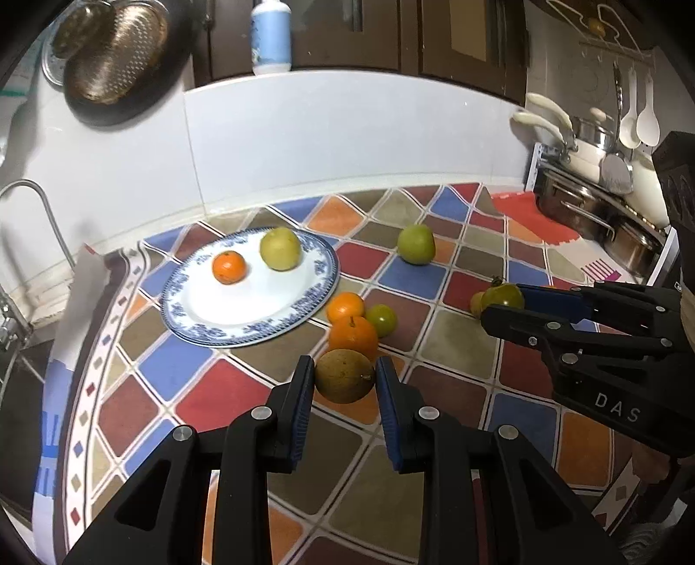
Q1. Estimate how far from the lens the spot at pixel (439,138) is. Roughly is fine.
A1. Roughly 0.41 metres

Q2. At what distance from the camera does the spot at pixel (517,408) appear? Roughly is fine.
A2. Roughly 0.17 metres

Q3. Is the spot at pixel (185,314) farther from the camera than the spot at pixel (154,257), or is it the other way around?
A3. The spot at pixel (154,257)

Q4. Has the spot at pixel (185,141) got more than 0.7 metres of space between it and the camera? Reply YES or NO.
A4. NO

